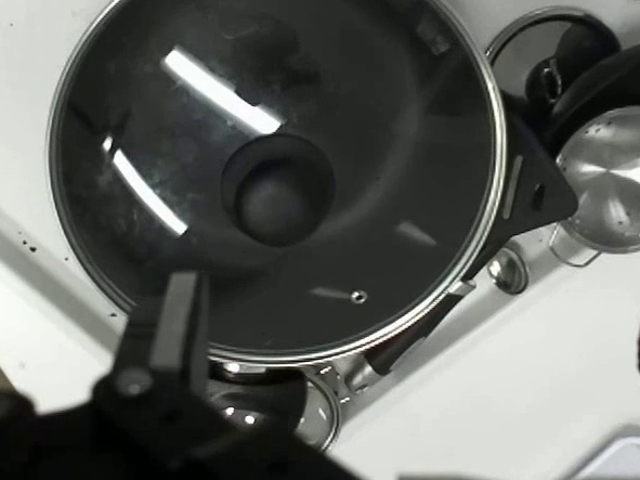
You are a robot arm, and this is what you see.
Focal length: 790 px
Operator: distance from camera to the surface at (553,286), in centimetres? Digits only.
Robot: 58
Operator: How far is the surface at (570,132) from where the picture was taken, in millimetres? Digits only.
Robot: 482
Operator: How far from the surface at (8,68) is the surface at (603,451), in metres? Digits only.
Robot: 0.52
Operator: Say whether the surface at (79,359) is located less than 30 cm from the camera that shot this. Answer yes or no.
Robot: No
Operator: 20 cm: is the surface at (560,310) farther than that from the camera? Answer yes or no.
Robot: Yes
